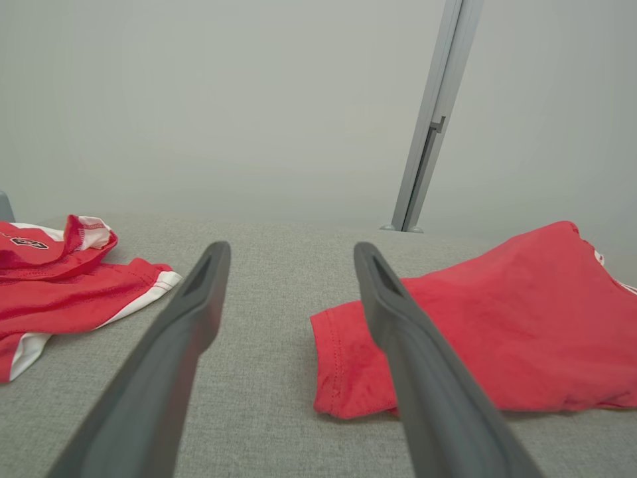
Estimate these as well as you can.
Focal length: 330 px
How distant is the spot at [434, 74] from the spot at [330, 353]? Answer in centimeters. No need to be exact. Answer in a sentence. Measured point to point, the spot at [330, 353] and the spot at [434, 74] are 64 centimeters apart.
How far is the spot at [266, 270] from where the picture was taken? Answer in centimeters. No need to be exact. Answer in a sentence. The distance from the camera to the spot at [266, 270] is 35 centimeters.
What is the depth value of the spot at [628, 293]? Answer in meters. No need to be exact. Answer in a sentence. The distance from the camera to the spot at [628, 293] is 0.38 meters.
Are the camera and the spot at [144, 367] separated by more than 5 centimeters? Yes
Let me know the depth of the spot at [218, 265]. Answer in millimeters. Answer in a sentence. From the viewpoint of this photo, the spot at [218, 265] is 88 millimeters away.
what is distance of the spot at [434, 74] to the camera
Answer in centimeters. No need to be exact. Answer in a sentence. The depth of the spot at [434, 74] is 66 centimeters.
